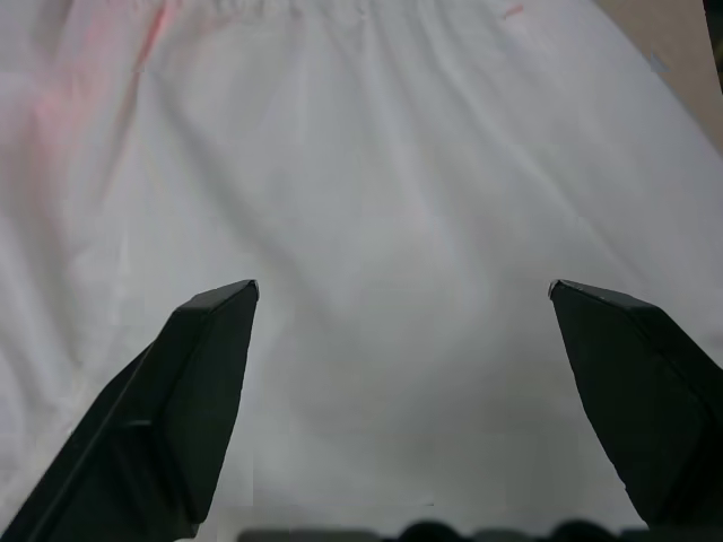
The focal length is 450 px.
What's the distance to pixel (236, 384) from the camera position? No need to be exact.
87 mm
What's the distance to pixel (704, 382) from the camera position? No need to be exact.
62 mm
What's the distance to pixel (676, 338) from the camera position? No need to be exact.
70 mm
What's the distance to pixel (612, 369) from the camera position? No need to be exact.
80 mm
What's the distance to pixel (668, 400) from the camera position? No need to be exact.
66 mm
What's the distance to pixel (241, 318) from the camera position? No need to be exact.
88 mm
